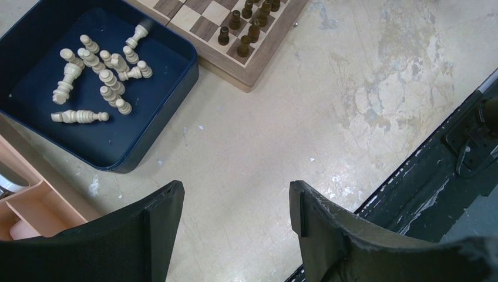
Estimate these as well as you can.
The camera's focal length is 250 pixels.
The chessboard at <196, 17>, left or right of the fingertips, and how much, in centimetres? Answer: Probably 7.1 centimetres left.
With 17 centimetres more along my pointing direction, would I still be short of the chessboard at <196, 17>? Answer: Yes.
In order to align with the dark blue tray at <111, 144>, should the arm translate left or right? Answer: The dark blue tray at <111, 144>? left.
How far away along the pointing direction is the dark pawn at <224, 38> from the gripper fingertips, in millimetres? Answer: 255 millimetres from the fingertips.
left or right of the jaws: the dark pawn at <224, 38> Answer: Should be left.
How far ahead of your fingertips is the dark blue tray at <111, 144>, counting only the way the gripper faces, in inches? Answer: 5.4 inches ahead.
